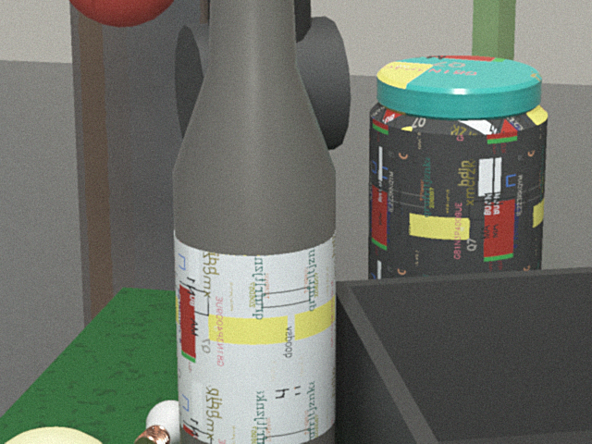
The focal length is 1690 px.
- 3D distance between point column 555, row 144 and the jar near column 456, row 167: 3760 mm
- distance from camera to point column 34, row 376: 2969 mm
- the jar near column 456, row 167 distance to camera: 764 mm
